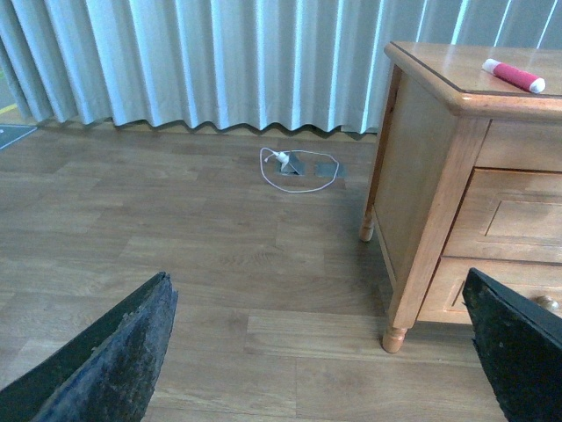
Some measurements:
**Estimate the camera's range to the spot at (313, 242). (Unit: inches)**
It's about 40.1 in away.

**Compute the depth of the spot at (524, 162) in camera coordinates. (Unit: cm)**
Depth: 44.3 cm.

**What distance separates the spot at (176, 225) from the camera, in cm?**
I'd say 106.7 cm.

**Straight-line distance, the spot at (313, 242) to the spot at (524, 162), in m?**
Straight line: 0.631 m.

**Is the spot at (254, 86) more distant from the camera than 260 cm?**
no

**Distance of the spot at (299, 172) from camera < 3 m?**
yes

